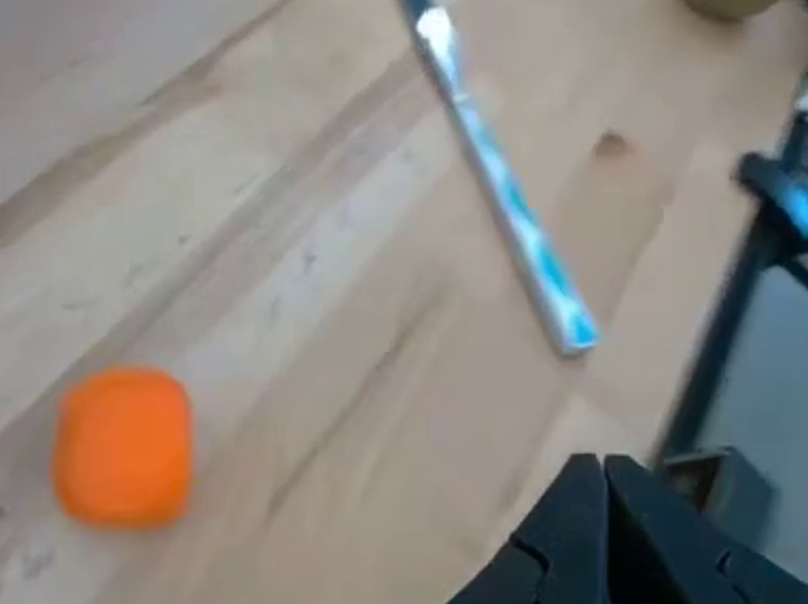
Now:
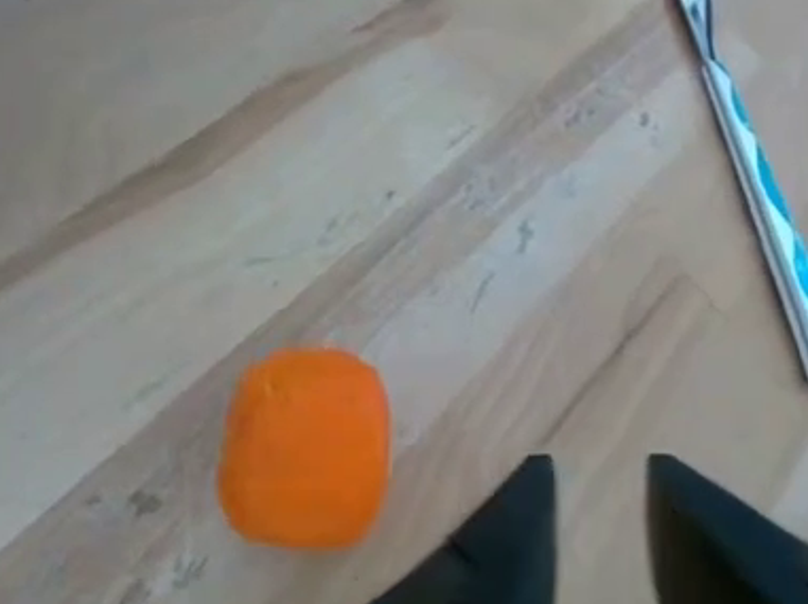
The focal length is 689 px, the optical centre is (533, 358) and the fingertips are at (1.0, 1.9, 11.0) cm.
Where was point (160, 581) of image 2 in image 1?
[10, 576]
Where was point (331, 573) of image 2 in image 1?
[163, 548]
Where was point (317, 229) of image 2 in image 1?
[121, 273]
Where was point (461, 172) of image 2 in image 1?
[247, 214]
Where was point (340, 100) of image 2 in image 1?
[132, 164]
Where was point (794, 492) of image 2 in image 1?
[556, 440]
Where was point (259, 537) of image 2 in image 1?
[95, 529]
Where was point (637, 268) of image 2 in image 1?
[407, 278]
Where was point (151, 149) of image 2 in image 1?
out of view
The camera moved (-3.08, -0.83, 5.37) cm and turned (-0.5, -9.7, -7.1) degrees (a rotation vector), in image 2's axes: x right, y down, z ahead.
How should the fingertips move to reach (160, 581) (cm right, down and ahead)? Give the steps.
Match in image 1: (10, 576)
Lens distortion: small
Corrected for the turn = (10, 576) rotated by (0.5, 9.7, 7.1) degrees = (156, 495)
Parallax in y = 495 - 581 = -86 px
Pixels from centre = 495 - 358 = 137 px
Depth = (focal length · move down - pixels from centre · move ahead) / parallax = (689 · (-0.83) - 137 · 5.37) / (-86) = (-571.87 - 735.69) / (-86) = -1307.56 / (-86) = 15.2 cm
Right of the camera = (x - centre x) · depth / focal length = (160 - 533) · 15.2 / 689 = -8.2 cm
Down from the camera = (y - centre y) · depth / focal length = (581 - 358) · 15.2 / 689 = 4.9 cm
Offset = (right, down, depth) - fingertips = (-8.2, 4.9, 15.2) - (1.0, 1.9, 11.0) = (-9.2, 3.0, 4.2) cm
Between the fingers? no
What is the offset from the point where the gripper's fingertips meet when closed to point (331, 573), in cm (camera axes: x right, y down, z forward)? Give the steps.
Match in image 1: (163, 548)
Lens distortion: small
Corrected for the turn = (163, 548) rotated by (0.5, 9.7, 7.1) degrees = (284, 491)
Parallax in y = 491 - 573 = -82 px
Pixels from centre = 491 - 358 = 133 px
Depth = (focal length · move down - pixels from centre · move ahead) / parallax = (689 · (-0.83) - 133 · 5.37) / (-82) = (-571.87 - 714.21) / (-82) = -1286.08 / (-82) = 15.7 cm
Right of the camera = (x - centre x) · depth / focal length = (331 - 533) · 15.7 / 689 = -4.6 cm
Down from the camera = (y - centre y) · depth / focal length = (573 - 358) · 15.7 / 689 = 4.9 cm
Offset = (right, down, depth) - fingertips = (-4.6, 4.9, 15.7) - (1.0, 1.9, 11.0) = (-5.6, 3.0, 4.7) cm
Between the fingers? no
